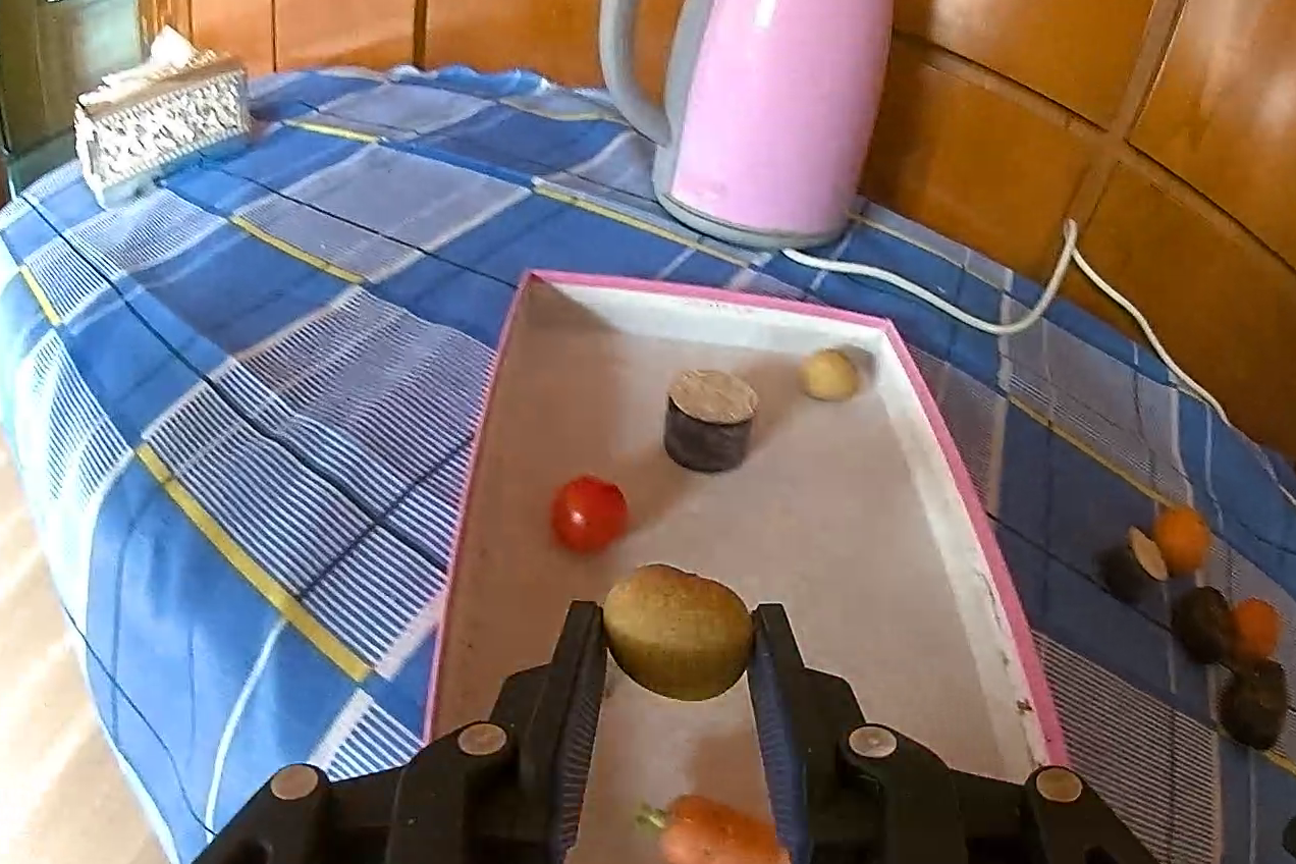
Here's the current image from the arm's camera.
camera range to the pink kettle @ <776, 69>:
308 millimeters
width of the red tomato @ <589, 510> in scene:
25 millimeters
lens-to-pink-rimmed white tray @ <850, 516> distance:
243 millimeters
